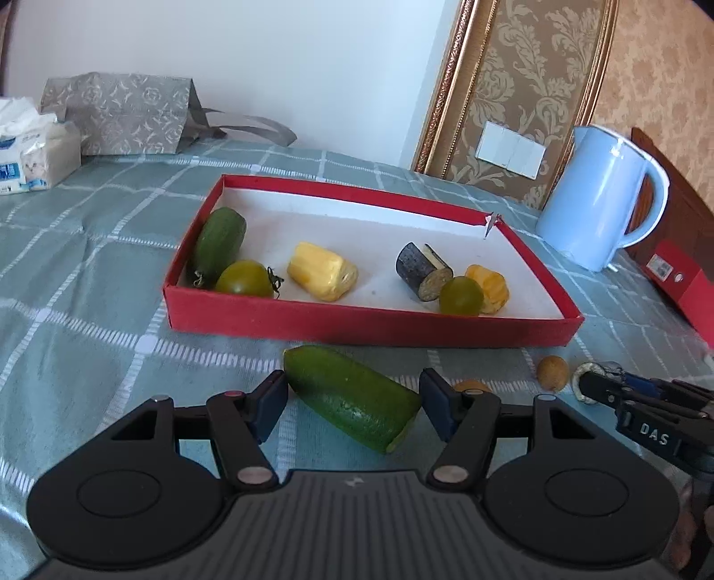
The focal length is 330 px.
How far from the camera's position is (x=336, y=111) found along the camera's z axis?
668 millimetres

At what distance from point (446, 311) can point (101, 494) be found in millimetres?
226

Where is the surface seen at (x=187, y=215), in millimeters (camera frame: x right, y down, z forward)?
(-161, -79, 289)

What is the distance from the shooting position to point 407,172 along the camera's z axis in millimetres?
584

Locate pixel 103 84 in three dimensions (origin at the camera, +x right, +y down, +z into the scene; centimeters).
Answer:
(-37.3, -31.6, 31.3)

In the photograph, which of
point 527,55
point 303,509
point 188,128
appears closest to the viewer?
point 303,509

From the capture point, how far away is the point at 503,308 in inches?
11.02

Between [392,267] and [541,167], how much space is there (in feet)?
2.10

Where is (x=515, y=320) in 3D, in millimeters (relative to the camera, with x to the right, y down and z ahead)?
(112, 16, 212)

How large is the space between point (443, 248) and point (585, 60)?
71.3 cm

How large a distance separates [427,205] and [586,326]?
0.751 feet

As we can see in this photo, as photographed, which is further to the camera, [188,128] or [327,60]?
[327,60]

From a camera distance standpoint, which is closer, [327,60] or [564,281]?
[564,281]

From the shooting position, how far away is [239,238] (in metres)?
0.23

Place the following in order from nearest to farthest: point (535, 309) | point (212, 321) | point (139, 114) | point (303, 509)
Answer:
point (303, 509), point (212, 321), point (535, 309), point (139, 114)

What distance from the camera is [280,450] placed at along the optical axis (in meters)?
0.14

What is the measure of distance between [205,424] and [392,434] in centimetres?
7.3

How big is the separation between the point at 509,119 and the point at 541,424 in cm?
74.4

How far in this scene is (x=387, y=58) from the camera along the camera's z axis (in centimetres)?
59.7

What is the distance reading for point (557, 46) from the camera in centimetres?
48.6

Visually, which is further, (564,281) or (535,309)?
(564,281)

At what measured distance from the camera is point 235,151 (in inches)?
18.71

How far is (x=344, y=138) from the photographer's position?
70.8cm
